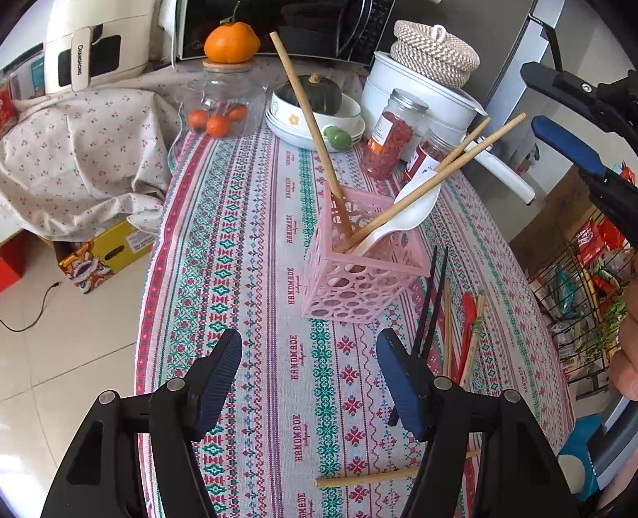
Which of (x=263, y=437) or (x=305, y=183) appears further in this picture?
(x=305, y=183)

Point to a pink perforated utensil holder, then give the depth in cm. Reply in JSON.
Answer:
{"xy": [360, 274], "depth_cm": 17.6}

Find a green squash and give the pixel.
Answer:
[314,108]

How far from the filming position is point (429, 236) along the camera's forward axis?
0.360 metres

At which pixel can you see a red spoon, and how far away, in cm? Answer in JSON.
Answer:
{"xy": [468, 320], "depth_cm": 28.1}

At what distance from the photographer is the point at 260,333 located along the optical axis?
0.216 meters

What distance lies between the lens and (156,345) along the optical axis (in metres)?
0.179

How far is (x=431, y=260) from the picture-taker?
1.083 feet

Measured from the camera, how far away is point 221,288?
229 millimetres

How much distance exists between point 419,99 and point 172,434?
438 mm

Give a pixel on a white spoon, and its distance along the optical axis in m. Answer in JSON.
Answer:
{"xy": [405, 216], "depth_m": 0.187}

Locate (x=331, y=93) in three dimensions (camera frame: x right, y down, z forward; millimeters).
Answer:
(22, -269, 349)

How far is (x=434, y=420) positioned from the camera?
0.060 metres

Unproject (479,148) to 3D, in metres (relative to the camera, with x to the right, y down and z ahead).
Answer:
(0.111, -0.077, 0.138)

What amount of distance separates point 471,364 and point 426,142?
1.030ft

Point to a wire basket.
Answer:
(584, 287)

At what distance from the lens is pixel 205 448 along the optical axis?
0.144m

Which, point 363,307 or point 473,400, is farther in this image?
point 363,307

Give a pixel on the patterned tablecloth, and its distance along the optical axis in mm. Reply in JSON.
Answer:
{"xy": [252, 237], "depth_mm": 271}

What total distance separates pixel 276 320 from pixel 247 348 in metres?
0.038

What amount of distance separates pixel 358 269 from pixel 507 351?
286 millimetres

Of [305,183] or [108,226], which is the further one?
[108,226]

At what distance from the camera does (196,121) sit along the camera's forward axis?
0.342m
